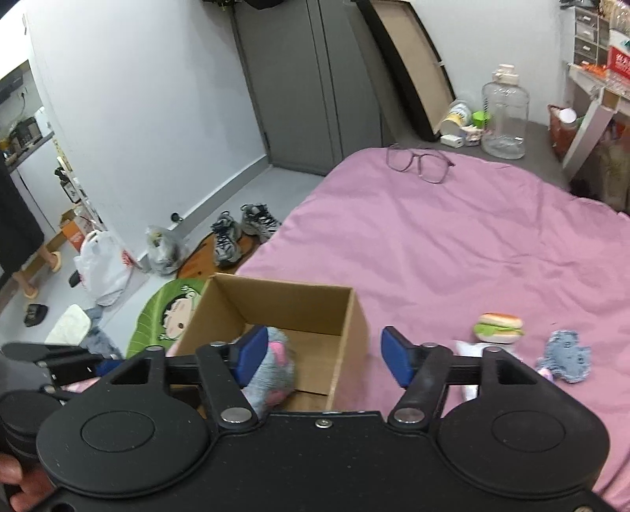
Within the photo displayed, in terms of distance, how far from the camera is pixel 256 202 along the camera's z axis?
1427 mm

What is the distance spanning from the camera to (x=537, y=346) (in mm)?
257

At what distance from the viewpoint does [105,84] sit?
2.463 feet

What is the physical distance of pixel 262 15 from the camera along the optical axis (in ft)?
3.174

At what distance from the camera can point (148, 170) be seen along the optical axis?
1079 mm

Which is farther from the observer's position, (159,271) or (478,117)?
(159,271)

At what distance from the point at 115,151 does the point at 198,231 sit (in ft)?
1.832

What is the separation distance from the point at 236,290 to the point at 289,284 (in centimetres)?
7.2

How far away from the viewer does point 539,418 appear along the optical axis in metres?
0.045

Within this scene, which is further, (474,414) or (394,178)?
(394,178)

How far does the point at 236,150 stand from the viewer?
143.3cm

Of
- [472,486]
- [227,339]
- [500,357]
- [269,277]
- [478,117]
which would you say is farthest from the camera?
[478,117]

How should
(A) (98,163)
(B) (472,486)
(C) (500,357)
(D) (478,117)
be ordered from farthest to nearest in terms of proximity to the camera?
(A) (98,163) → (D) (478,117) → (C) (500,357) → (B) (472,486)

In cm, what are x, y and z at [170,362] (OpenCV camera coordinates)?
(-5.0, 3.4, 8.4)

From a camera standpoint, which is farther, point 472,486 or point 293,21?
point 293,21

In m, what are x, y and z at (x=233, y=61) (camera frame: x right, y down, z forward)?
(-0.449, -0.991, 1.182)

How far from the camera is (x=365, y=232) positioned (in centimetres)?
43.4

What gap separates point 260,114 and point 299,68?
0.406 meters

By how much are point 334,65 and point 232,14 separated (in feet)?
2.083

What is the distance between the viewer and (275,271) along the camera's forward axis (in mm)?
413

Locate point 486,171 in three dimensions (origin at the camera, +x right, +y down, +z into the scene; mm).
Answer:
(307, -166, 478)

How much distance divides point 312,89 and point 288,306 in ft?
3.869

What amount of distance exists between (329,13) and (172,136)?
84.8 centimetres
